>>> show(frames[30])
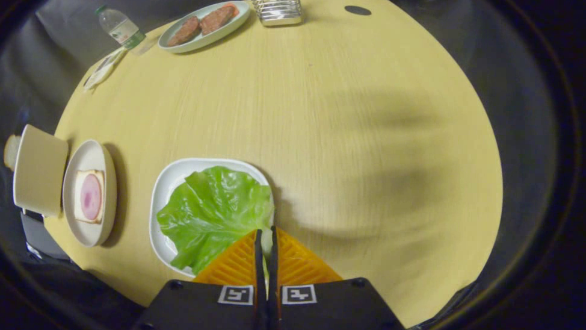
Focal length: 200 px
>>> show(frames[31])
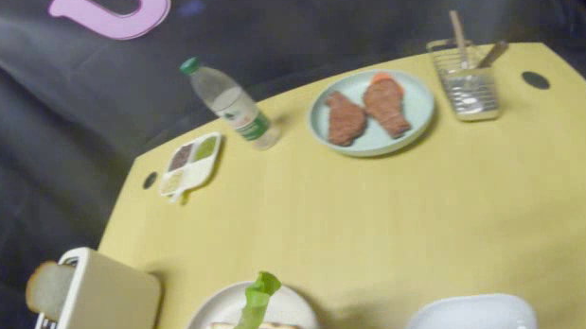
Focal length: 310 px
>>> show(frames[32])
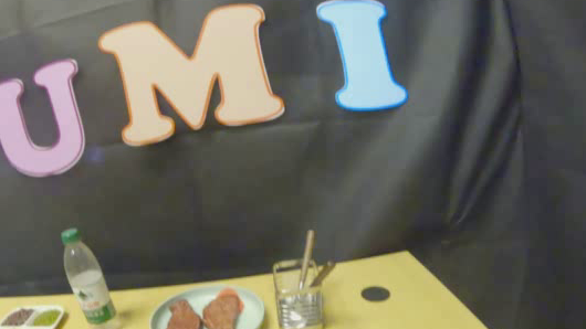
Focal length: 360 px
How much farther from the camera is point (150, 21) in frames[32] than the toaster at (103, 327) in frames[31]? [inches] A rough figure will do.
16 in
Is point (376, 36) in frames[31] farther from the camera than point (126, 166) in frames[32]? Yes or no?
no
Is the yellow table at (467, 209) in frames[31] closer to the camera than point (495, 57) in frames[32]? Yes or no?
yes
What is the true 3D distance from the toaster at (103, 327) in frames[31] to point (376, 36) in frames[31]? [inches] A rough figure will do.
~32 in
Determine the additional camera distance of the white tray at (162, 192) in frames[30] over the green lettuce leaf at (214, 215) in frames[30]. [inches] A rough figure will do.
~1 in
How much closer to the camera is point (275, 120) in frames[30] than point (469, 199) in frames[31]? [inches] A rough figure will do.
5 in
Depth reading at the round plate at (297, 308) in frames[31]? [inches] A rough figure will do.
~12 in
